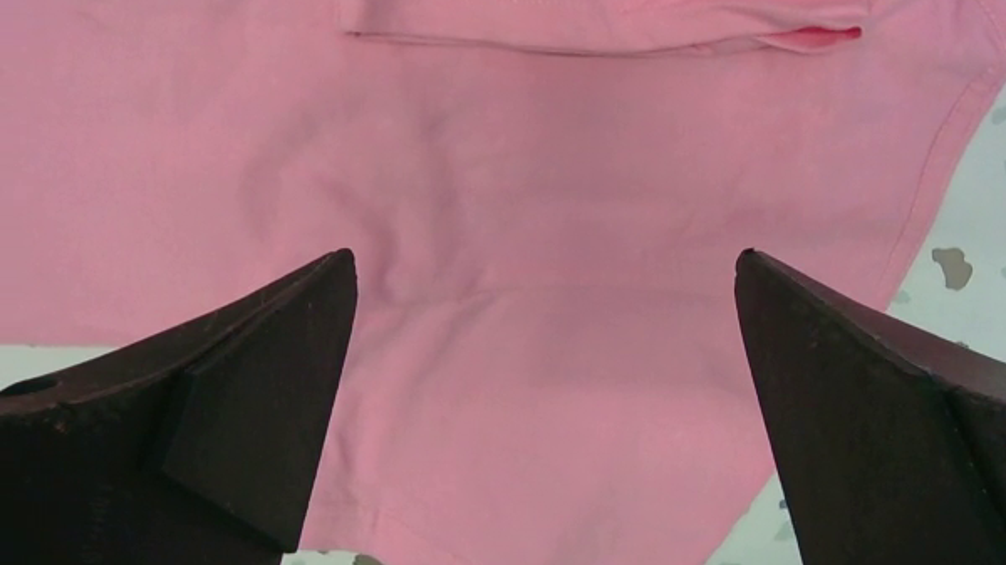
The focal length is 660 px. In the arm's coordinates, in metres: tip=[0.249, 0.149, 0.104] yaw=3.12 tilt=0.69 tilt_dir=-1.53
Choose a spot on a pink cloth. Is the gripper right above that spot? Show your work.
Pink cloth: at (545, 213)
Going straight down, the gripper lands at: (560, 190)
Gap right in the image ≈ -0.006 m
Gap up in the image ≈ -0.009 m
Image right, in the arm's axes = (cos(yaw), sin(yaw)) = (cos(3.12), sin(3.12)) = (-1.000, 0.022)
Image up, in the arm's axes = (-sin(yaw), cos(yaw)) = (-0.022, -1.000)
Move = gap right × image right + gap up × image up = -0.006 × (-1.000, 0.022) + (-0.009) × (-0.022, -1.000) = (0.006, 0.009) m
Goal = tip + move = (0.249, 0.149) + (0.006, 0.009) = (0.255, 0.158) m
Distance to move = √(0.006² + 0.009²) = 0.011 m
Lined up (within 0.02 m)? 0.011 < 0.02, so yes
